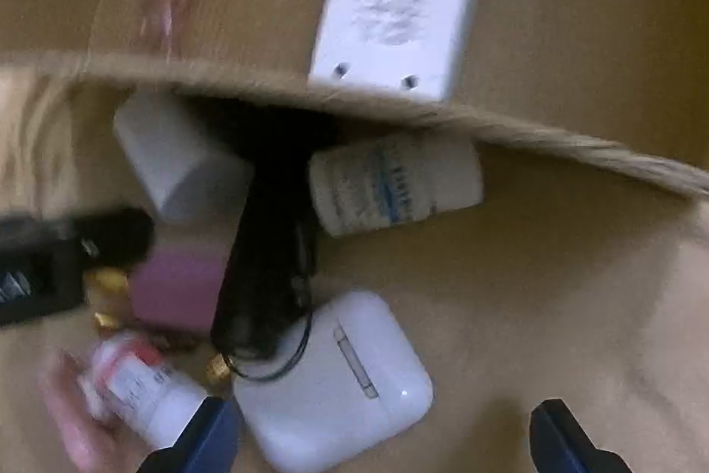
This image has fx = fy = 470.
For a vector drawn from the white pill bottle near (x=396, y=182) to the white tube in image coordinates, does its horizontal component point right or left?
Left

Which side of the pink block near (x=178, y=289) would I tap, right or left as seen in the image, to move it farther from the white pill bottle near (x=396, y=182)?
Right

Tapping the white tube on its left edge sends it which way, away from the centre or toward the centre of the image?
Toward the centre

